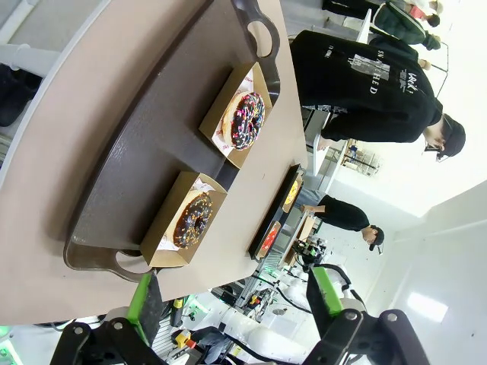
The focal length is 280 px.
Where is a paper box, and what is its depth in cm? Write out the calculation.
Pixel: (170, 255)
Edge pixels: (158, 266), (207, 176)
Size in the image = √((207 - 158)² + (266 - 176)²) = 102 px
Actual size ≈ 14.9 cm
Depth = focal length × actual size / size in the image = 280 × 14.9 / 102 = 40.9 cm
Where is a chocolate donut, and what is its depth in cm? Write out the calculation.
Pixel: (190, 227)
Edge pixels: (178, 246), (208, 195)
Size in the image = √((208 - 178)² + (246 - 195)²) = 59 px
Actual size ≈ 9.1 cm
Depth = focal length × actual size / size in the image = 280 × 9.1 / 59 = 43.2 cm
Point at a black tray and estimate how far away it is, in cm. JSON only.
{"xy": [157, 142], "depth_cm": 31.2}
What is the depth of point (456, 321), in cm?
218.1
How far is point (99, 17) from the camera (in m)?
0.176
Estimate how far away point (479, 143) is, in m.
2.946
